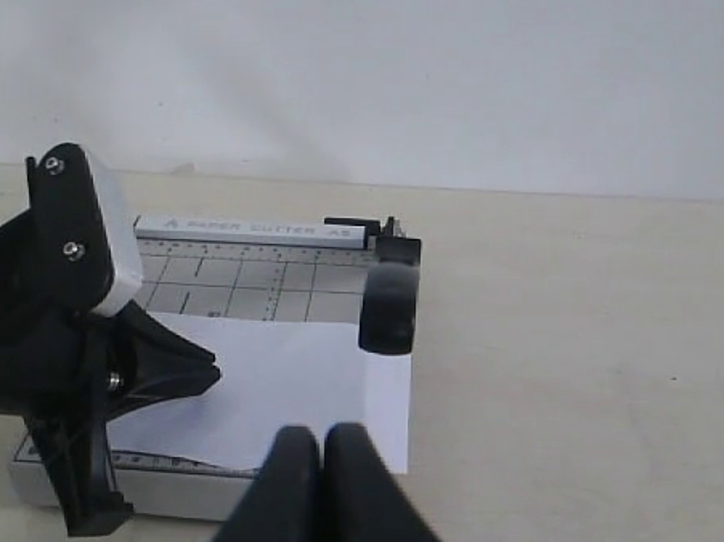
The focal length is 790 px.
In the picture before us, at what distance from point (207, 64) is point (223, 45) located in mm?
23

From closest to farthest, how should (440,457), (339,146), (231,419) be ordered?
(231,419) < (440,457) < (339,146)

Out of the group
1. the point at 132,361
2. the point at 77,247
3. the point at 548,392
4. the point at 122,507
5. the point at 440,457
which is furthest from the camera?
the point at 548,392

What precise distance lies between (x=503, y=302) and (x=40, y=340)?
0.340 metres

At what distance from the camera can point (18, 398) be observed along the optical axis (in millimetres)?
322

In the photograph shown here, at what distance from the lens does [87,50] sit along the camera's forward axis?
651 mm

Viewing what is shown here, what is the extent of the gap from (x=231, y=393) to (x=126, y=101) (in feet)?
1.143

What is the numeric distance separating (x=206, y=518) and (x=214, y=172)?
377mm

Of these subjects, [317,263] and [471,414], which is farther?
[317,263]

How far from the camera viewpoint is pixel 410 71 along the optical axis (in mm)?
636

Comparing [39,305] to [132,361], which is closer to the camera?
[39,305]

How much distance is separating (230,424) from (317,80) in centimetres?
33.3

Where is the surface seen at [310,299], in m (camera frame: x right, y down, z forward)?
(-0.033, 0.018, 0.506)

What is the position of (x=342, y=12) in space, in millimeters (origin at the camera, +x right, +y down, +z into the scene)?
(-15, -200, 611)

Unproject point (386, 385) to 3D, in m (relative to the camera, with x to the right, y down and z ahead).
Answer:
(0.013, 0.064, 0.446)

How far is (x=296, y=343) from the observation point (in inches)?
18.43

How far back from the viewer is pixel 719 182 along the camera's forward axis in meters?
0.671

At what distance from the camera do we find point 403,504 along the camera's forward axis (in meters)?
0.093

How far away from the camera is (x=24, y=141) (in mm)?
710

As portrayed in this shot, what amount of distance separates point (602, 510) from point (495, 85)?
0.345 meters

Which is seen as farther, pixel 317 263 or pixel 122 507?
pixel 317 263

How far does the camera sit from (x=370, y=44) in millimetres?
625

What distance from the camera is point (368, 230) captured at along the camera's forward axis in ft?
1.834
